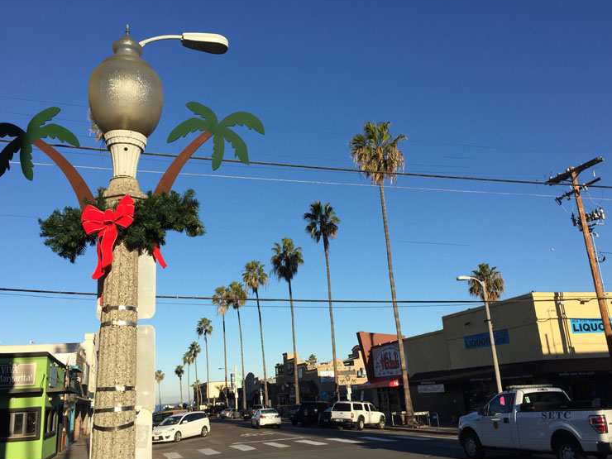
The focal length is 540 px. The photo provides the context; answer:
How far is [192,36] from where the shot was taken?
5.95 meters

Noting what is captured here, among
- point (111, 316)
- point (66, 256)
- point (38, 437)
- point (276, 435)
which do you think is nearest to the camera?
point (111, 316)

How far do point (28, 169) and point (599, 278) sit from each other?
25.1 metres

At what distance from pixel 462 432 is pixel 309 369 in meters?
59.7

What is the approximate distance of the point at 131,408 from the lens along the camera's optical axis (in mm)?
4172

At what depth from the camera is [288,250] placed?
187 feet

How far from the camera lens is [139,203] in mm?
4705

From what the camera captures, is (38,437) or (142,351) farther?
(38,437)

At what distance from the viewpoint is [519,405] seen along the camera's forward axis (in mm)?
14215

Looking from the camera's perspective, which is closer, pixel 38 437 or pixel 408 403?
pixel 38 437

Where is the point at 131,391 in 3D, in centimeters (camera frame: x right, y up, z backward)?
(-135, -126, -421)

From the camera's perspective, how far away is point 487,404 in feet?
50.2

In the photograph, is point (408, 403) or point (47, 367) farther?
point (408, 403)

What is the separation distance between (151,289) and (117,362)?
78 centimetres

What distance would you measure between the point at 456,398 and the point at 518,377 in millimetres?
7219

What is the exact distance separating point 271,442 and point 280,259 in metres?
32.2

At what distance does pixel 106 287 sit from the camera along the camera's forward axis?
4.37m

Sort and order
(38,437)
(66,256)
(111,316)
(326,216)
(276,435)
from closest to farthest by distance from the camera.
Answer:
(111,316) → (66,256) → (38,437) → (276,435) → (326,216)

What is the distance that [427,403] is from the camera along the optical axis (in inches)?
1504

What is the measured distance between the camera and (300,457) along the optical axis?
18.5 m

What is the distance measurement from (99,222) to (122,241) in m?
0.24

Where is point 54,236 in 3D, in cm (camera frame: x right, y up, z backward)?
(-226, -6, -490)

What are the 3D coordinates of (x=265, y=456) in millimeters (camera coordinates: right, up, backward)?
(-1473, -8314, -19886)
